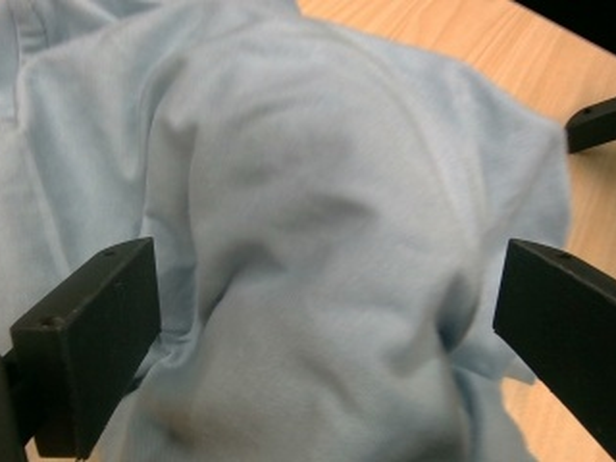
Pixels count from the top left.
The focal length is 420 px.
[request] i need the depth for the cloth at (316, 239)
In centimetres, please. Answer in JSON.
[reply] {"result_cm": 7.9}
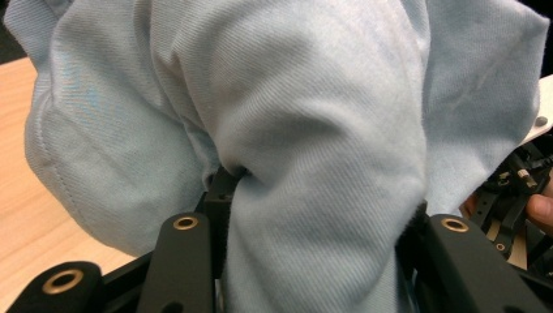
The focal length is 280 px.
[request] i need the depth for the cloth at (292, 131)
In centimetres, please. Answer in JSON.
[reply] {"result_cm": 6.0}
